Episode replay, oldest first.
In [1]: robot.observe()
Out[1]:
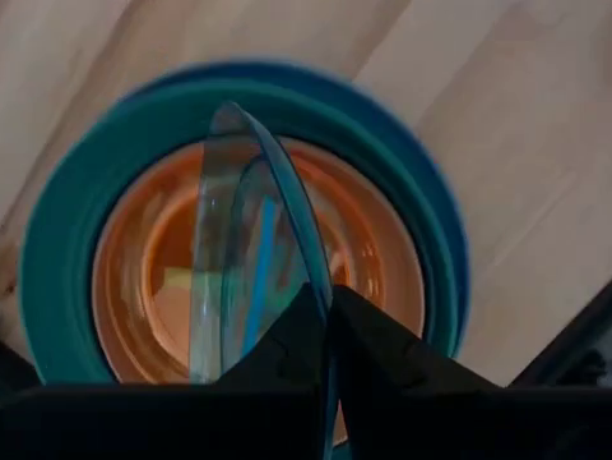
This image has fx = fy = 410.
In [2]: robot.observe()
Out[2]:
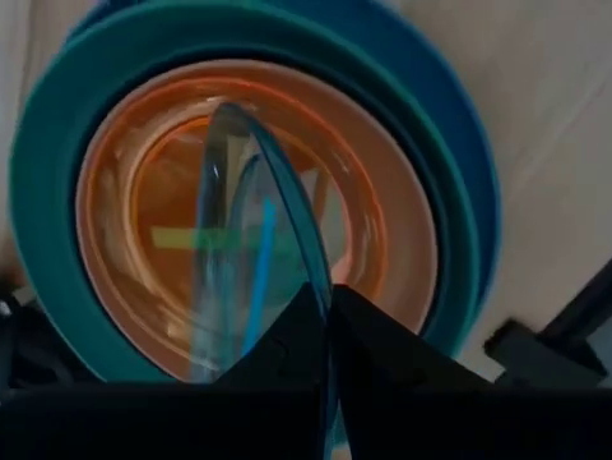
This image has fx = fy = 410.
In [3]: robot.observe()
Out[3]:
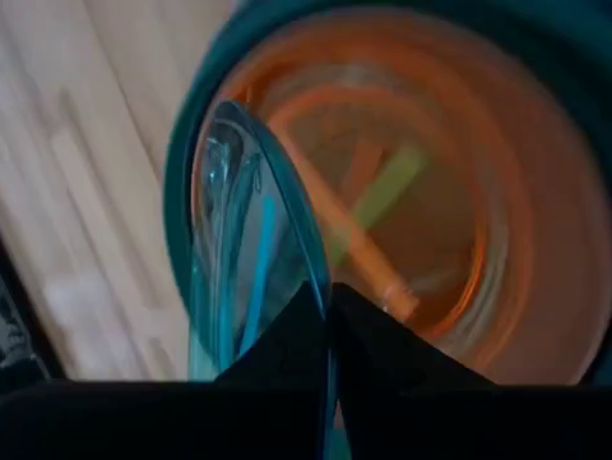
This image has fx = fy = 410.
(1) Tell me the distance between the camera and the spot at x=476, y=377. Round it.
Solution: 6 cm.
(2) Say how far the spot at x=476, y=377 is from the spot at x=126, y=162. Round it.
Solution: 28 cm.
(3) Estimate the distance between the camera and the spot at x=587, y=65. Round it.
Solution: 13 cm.
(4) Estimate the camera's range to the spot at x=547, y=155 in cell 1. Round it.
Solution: 25 cm.
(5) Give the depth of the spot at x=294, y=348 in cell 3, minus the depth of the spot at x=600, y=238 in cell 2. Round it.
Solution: -14 cm.
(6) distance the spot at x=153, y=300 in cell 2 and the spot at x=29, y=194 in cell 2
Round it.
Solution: 8 cm.
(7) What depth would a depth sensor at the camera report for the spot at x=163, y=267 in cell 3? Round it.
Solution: 30 cm.
